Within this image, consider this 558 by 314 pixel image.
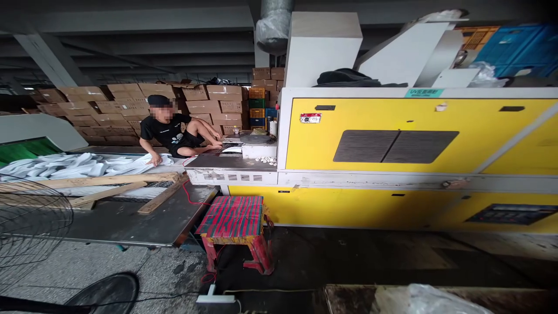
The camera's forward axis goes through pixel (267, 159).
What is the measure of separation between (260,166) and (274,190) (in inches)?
10.74

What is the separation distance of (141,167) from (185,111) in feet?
7.155

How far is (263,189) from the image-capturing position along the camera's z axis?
101.2cm

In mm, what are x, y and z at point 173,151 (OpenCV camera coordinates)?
(-1077, -128, 1573)

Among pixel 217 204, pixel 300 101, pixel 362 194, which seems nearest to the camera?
pixel 300 101

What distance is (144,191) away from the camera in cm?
100.8

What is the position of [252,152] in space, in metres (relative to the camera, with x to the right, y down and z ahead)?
(-0.109, -0.069, 0.995)

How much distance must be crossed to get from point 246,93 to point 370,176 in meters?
3.293

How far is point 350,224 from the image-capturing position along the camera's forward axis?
126.7 cm

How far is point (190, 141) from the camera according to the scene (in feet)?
5.483

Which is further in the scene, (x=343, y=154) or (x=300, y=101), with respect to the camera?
(x=343, y=154)

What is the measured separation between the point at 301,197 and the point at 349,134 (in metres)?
0.660

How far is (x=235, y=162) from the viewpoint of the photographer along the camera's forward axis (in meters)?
0.970

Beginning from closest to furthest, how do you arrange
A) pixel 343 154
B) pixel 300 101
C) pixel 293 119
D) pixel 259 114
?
pixel 300 101 < pixel 293 119 < pixel 343 154 < pixel 259 114

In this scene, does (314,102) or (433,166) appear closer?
(314,102)

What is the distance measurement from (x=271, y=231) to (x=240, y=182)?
0.825 metres

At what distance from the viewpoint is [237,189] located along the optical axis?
1017mm

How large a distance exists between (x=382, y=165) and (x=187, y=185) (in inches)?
53.19

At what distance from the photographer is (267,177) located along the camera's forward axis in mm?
924

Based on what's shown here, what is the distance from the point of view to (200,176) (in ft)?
3.147

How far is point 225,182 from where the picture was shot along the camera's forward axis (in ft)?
3.218

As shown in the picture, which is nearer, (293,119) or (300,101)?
(300,101)

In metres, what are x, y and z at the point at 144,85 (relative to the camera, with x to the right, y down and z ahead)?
(-2.195, -1.763, 2.455)
